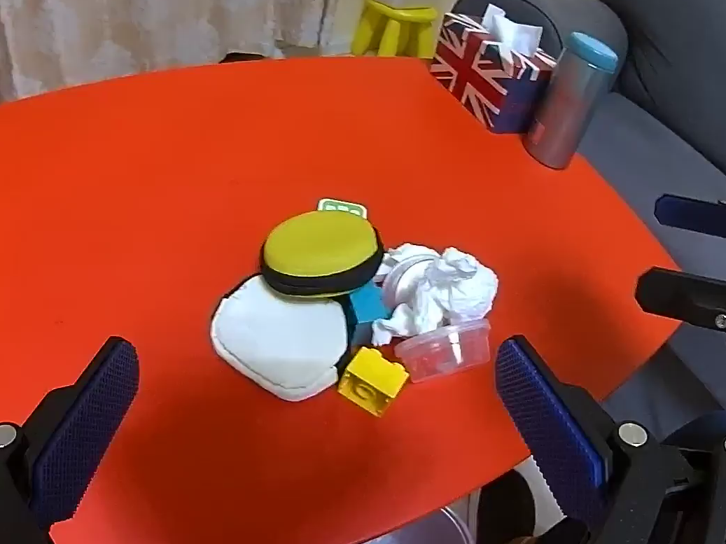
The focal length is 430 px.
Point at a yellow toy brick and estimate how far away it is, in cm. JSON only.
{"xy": [372, 379], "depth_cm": 22.5}
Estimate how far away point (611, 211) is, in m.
0.423
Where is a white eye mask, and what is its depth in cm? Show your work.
Pixel: (286, 344)
Endpoints: (212, 317), (338, 360)
Apparent size = sqrt((338 - 212)^2 + (360 - 317)^2) = 133 px
Real size: about 8.1 cm
Distance from the camera = focal length * real size / apparent size = 430 * 8.1 / 133 = 26.2 cm
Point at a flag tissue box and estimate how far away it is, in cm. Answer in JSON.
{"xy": [500, 85], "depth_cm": 45.9}
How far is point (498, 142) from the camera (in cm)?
48.1
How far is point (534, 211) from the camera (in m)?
0.398
